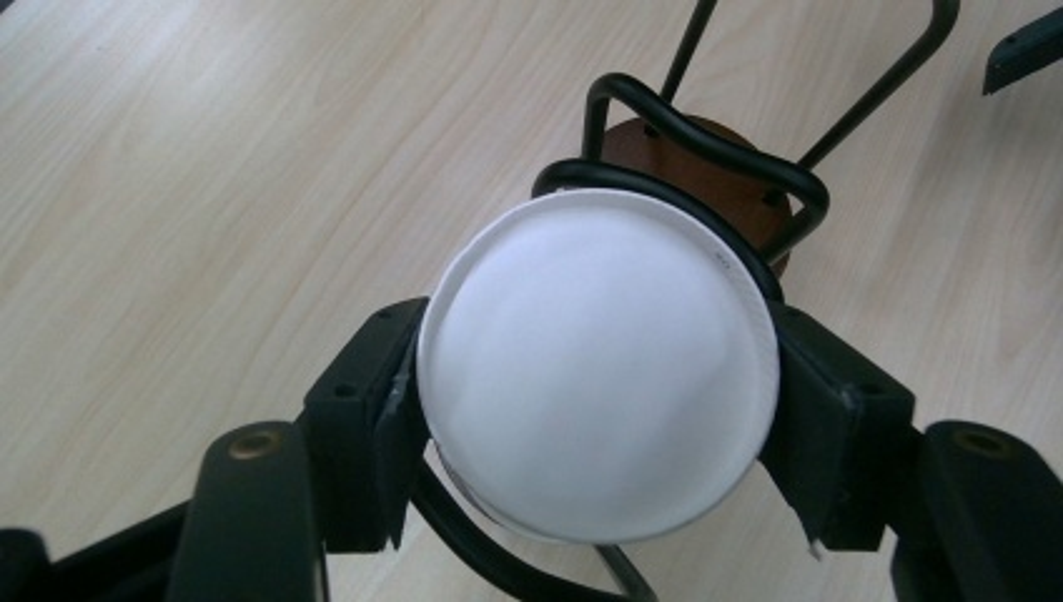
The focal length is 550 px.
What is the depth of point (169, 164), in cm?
26.7
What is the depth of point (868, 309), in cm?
25.1
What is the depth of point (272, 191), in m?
0.26
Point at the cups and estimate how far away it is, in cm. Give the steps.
Pixel: (595, 377)
Endpoints: (425, 404), (770, 327)
Size in pixels = √((770 - 425)² + (404 - 327)²) = 353 px
Actual size ≈ 5.3 cm
Distance from the camera = focal length × actual size / size in pixels = 550 × 5.3 / 353 = 8.3 cm
